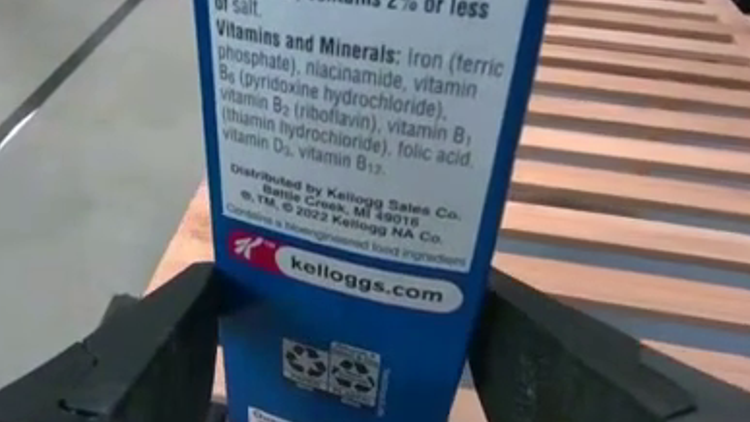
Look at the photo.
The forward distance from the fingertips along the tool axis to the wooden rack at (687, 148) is 5.6in.
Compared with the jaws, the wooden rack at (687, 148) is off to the right.
